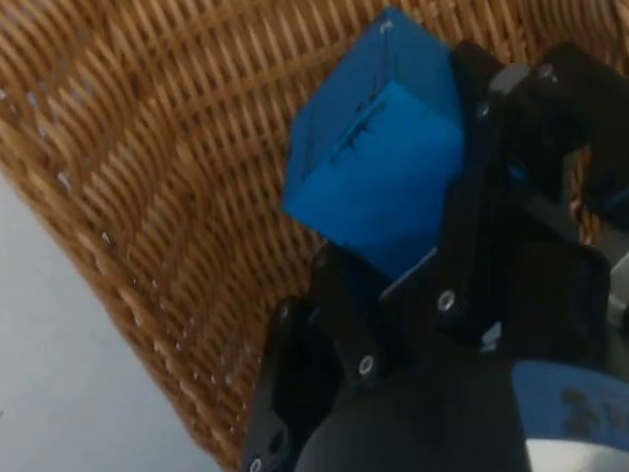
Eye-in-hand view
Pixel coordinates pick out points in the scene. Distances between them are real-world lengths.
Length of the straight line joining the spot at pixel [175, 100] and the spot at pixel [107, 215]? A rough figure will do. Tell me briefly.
2 in
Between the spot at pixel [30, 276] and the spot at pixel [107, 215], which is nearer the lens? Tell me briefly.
The spot at pixel [107, 215] is nearer.
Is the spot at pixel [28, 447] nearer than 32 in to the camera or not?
yes
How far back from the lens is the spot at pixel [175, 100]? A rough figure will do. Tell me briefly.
About 11 in.
